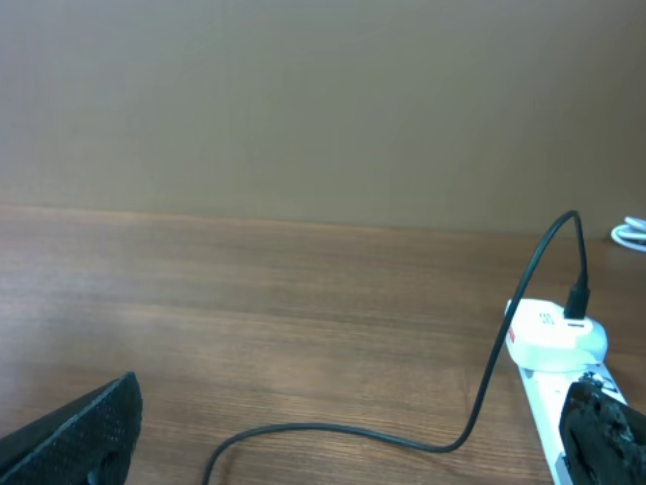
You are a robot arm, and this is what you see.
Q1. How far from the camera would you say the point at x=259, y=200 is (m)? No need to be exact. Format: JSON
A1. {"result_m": 0.65}

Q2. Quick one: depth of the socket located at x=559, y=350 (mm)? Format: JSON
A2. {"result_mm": 312}

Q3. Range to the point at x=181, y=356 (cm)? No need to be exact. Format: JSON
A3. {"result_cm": 39}

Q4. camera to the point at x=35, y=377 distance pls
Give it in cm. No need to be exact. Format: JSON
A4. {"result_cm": 37}

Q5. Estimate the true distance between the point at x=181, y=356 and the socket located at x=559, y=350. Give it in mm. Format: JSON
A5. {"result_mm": 309}

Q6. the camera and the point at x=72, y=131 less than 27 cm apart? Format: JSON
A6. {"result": false}

